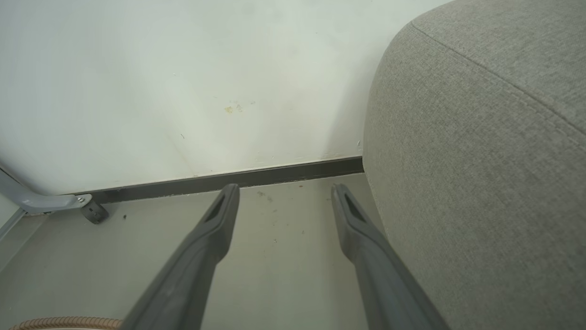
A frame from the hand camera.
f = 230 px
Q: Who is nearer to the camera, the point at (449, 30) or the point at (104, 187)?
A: the point at (449, 30)
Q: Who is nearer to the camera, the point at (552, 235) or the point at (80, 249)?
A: the point at (552, 235)
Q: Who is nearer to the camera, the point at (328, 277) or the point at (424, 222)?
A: the point at (424, 222)
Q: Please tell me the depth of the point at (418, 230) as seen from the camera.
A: 0.207 m
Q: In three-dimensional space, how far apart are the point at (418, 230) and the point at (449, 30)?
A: 0.183 m
